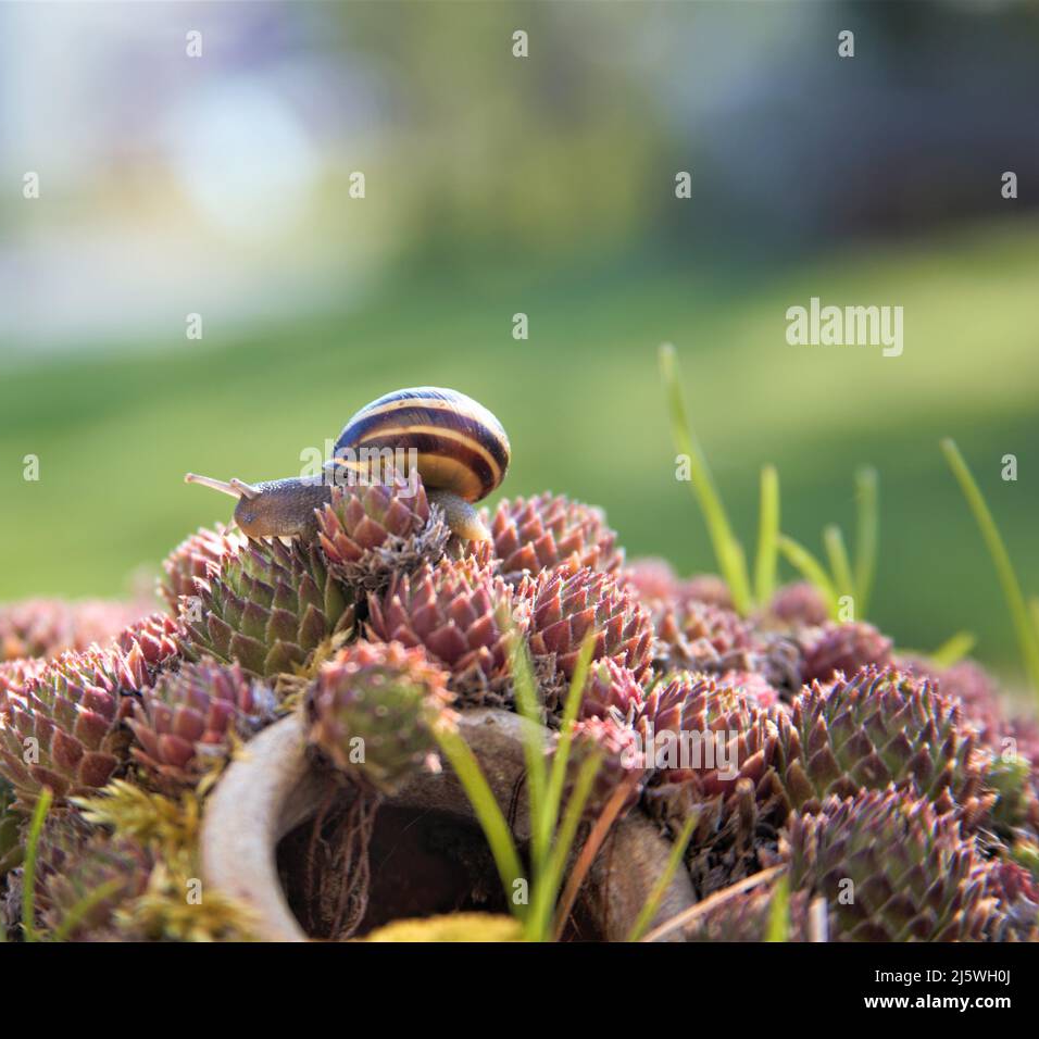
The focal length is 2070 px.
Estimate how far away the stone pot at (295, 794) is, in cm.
20.4
